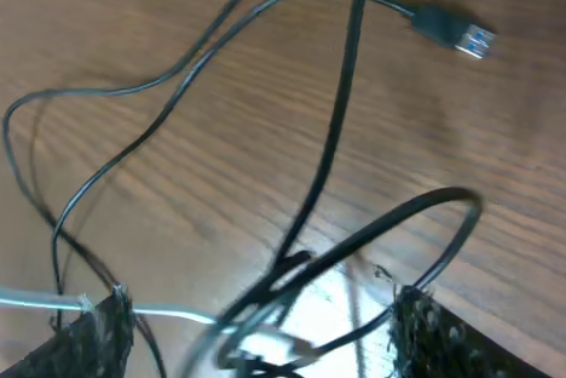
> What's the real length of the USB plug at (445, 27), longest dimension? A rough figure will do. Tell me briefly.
Around 0.04m, longest side.
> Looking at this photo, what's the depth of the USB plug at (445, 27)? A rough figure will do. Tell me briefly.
About 0.20m.
